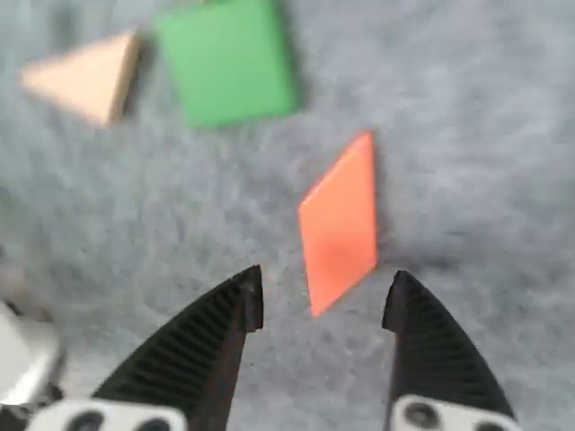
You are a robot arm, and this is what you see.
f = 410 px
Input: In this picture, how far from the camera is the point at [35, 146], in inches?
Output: Its depth is about 6 in.
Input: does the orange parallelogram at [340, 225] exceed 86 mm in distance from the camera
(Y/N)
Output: Y
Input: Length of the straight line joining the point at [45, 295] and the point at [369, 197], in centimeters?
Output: Looks like 17 cm.
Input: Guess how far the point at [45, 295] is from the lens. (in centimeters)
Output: I'd say 20 cm.
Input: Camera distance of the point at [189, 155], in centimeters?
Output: I'd say 16 cm.
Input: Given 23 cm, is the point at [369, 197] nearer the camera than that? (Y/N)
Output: Y
